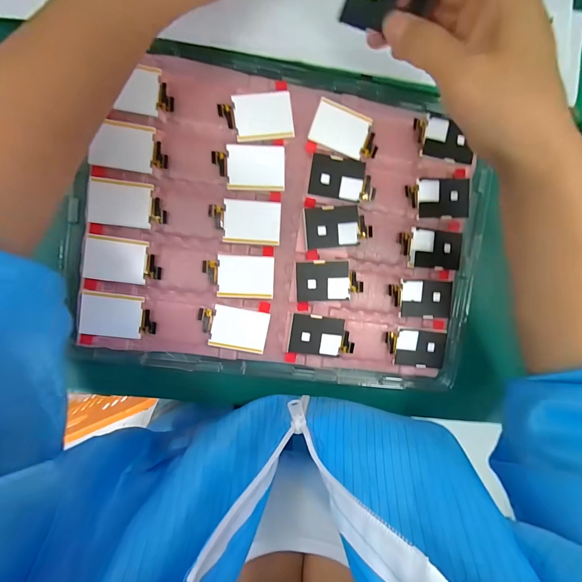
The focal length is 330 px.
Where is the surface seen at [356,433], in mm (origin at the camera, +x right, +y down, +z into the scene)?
(56, 122, 280)

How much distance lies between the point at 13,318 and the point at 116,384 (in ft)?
0.443

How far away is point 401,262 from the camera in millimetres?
296

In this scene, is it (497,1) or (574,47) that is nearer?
(497,1)

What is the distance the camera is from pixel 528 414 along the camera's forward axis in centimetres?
23.9

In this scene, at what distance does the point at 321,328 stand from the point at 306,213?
0.099 metres

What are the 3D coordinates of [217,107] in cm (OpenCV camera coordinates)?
(-5.7, -14.3, 25.6)

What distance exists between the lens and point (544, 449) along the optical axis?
22.0 centimetres

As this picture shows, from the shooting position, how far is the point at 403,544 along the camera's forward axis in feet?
0.435

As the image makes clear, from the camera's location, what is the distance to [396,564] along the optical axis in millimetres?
130

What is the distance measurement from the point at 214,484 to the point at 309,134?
261 mm

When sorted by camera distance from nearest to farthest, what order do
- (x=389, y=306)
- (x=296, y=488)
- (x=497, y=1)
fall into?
(x=497, y=1)
(x=296, y=488)
(x=389, y=306)

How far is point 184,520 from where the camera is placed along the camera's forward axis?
164mm

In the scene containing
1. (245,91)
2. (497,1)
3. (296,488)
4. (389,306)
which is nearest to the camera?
(497,1)

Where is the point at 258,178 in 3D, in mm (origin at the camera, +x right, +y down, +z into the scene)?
(-27, -92, 267)

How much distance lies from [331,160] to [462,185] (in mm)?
119

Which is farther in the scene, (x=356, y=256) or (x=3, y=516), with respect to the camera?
(x=356, y=256)

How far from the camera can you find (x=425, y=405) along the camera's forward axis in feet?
1.053

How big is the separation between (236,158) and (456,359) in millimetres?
270

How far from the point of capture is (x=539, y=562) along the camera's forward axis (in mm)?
164

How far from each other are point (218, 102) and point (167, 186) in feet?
0.249

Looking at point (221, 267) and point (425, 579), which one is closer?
point (425, 579)

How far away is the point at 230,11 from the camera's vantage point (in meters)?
0.230
